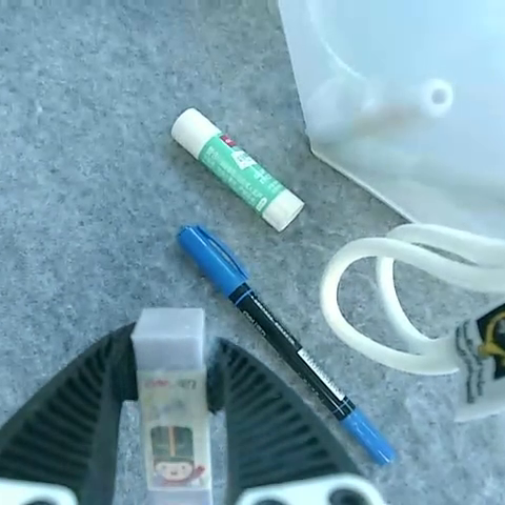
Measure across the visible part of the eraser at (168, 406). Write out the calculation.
True size ~ 1.7 cm
Opposite edges: (140, 408), (207, 405)
Size in the image = sqrt((207 - 140)**2 + (408 - 405)**2) = 67 px
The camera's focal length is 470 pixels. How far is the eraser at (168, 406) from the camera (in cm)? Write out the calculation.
Distance from the camera = focal length * true size / size in the image = 470 * 1.7 / 67 = 11.9 cm
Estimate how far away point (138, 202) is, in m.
0.248
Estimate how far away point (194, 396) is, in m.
0.116
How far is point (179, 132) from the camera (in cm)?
25.6
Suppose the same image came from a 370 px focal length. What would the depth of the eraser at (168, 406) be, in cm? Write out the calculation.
Distance from the camera = focal length * true size / size in the image = 370 * 1.7 / 67 = 9.4 cm
